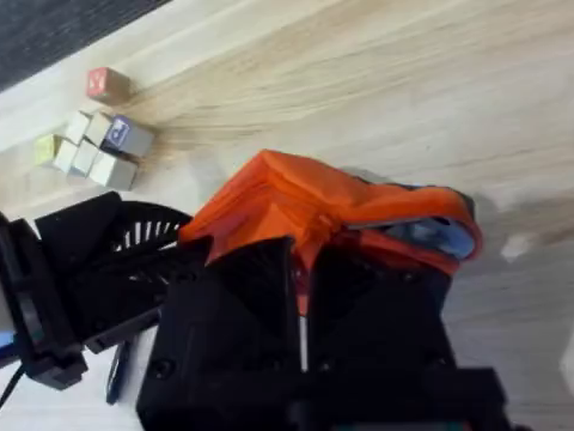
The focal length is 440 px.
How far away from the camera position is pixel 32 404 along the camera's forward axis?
48.3cm

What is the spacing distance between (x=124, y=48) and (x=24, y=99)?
0.603 ft

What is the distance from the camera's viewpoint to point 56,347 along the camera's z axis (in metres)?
0.230

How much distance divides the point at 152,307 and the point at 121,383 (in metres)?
0.217

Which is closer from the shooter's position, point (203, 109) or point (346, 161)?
point (346, 161)

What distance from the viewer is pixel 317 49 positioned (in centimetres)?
37.1

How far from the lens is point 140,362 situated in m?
0.419

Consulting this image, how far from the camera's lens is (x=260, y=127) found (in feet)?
1.278

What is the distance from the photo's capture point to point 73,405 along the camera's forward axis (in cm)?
45.3

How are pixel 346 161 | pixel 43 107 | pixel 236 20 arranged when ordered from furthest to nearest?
pixel 43 107
pixel 236 20
pixel 346 161

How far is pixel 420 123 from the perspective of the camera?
1.050ft

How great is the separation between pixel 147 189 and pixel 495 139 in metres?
0.322

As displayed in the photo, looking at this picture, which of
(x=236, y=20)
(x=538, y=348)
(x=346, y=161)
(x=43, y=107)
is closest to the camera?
(x=538, y=348)

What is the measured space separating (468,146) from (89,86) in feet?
1.256

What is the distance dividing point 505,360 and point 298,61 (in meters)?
0.280

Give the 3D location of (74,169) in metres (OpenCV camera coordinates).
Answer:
(-0.222, -0.048, 0.462)

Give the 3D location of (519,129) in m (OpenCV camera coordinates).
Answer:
(0.155, -0.057, 0.287)

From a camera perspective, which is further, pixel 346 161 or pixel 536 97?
pixel 346 161

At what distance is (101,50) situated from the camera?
512 mm

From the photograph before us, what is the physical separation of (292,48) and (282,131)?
75 millimetres

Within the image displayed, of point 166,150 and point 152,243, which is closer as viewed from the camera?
point 152,243

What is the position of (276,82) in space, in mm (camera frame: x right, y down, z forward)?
(-9, -119, 388)

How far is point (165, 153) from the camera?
441 millimetres
